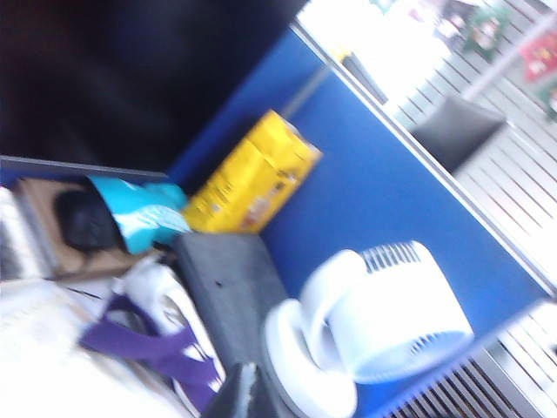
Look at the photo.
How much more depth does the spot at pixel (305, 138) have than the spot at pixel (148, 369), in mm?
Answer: 332
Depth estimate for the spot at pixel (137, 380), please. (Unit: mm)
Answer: 500
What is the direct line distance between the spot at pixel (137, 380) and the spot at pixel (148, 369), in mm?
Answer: 25
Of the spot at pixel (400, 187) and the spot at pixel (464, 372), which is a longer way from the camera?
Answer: spot at pixel (464, 372)
